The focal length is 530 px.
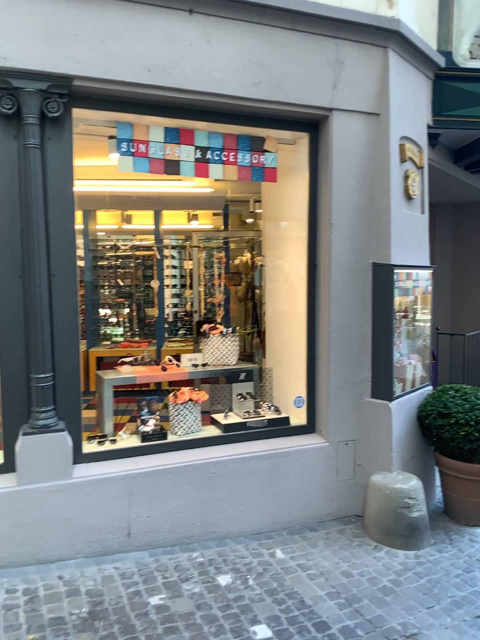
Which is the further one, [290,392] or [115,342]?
[290,392]

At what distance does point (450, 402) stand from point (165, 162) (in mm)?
2659

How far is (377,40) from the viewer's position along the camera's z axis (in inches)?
145

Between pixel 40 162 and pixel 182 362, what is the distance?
1772mm

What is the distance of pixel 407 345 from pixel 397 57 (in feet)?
7.00

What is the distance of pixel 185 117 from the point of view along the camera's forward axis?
3404mm

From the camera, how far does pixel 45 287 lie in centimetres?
310

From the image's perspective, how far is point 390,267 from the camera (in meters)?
3.75

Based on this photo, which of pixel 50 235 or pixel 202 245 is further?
pixel 202 245

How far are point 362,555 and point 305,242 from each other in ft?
6.96

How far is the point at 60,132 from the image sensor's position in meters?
3.08

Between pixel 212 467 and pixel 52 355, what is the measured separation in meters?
1.25

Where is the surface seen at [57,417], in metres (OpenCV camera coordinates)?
(-1.09, 0.59, 3.16)

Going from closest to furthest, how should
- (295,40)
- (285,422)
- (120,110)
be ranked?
1. (120,110)
2. (295,40)
3. (285,422)

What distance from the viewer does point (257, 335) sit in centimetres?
448

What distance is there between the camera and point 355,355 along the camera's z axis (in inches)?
151

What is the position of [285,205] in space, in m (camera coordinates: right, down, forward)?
(0.34, -0.87, 4.11)

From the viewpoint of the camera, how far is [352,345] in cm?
382

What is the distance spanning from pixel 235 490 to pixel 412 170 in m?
2.68

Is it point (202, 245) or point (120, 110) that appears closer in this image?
point (120, 110)

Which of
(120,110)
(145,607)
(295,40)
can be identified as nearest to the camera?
(145,607)

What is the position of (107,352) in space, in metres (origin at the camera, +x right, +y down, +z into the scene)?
(-0.97, 0.25, 3.88)

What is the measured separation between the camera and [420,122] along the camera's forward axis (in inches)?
165
